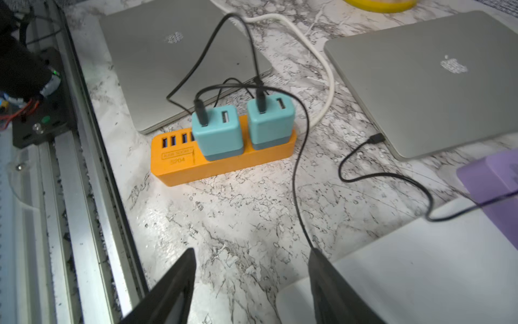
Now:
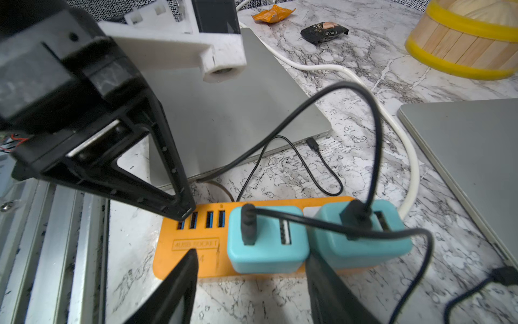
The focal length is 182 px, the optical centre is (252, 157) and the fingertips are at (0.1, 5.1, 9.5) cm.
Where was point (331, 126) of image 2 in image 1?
[272, 66]
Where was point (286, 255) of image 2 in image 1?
[226, 127]
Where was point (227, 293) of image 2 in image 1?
[206, 184]
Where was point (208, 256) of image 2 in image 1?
[187, 157]
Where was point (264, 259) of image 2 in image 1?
[214, 131]
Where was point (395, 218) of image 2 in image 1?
[289, 100]
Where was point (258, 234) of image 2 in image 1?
[209, 119]
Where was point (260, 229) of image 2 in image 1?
[210, 117]
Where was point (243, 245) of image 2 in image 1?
[201, 126]
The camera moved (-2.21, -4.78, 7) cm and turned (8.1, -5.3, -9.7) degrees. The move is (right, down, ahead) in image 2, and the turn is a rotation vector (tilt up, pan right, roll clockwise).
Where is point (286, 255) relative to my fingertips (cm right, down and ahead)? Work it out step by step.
In image 1: (226, 127)
Lens distortion: small
Corrected for the turn = (226, 127) rotated by (-8.1, 5.3, 9.7) degrees = (246, 151)
Shift in y = 151 - 255 = -104 px
Pixels from centre = 151 - 157 = -6 px
Depth = (focal length × move down - pixels from centre × move ahead) / shift = (182 × (-4.78) - (-6) × 7) / (-104) = (-869.96 - (-42)) / (-104) = -827.96 / (-104) = 8.0 cm
Right of the camera ≈ 1.5 cm
Down from the camera ≈ 4.0 cm
From the fingertips = (right, down, depth) - fingertips = (1.5, 4.0, 8.0) - (0.1, 5.1, 9.5) = (1.4, -1.1, -1.5) cm
Between the fingers? maybe
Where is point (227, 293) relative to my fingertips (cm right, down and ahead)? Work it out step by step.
In image 1: (206, 184)
Lens distortion: small
Corrected for the turn = (206, 184) rotated by (-8.1, 5.3, 9.7) degrees = (216, 203)
Shift in y = 203 - 293 = -90 px
Pixels from centre = 203 - 157 = 46 px
Depth = (focal length × move down - pixels from centre × move ahead) / shift = (182 × (-4.78) - 46 × 7) / (-90) = (-869.96 - 322) / (-90) = -1191.96 / (-90) = 13.2 cm
Right of the camera ≈ -1.9 cm
Down from the camera ≈ 9.2 cm
From the fingertips = (right, down, depth) - fingertips = (-1.9, 9.2, 13.2) - (0.1, 5.1, 9.5) = (-2.0, 4.1, 3.7) cm
Between the fingers? no
